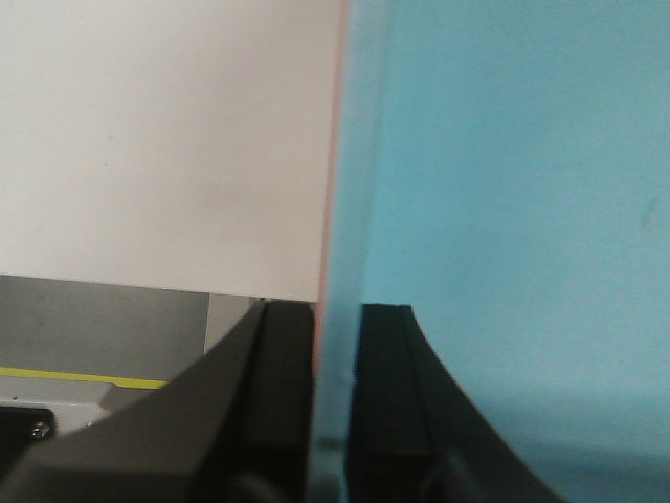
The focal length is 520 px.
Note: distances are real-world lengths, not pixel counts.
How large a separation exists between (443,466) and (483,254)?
0.501ft

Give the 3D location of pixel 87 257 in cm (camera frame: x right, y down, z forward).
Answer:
(-12.0, 1.4, 26.7)

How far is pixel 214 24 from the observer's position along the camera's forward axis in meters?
0.243

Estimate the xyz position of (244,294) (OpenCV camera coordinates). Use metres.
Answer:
(-0.041, 0.035, 0.275)

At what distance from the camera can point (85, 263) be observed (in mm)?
267

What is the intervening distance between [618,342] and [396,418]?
162mm

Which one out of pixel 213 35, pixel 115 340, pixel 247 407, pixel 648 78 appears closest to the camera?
pixel 247 407

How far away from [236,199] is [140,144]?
0.174 feet

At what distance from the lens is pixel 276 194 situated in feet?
0.866

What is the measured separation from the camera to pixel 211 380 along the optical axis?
0.269 feet

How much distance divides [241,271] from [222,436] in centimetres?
20.8

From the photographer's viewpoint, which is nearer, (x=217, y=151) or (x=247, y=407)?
(x=247, y=407)

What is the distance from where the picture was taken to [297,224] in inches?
10.55

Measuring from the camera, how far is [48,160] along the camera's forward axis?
0.835 ft

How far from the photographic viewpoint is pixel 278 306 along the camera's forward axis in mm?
113

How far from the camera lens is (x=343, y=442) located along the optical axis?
76 mm

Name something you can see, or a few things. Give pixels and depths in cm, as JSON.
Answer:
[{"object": "pink box", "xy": [328, 156], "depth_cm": 26.1}, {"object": "white tabletop", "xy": [158, 135], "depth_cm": 25.6}]

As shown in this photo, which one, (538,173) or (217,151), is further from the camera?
(217,151)
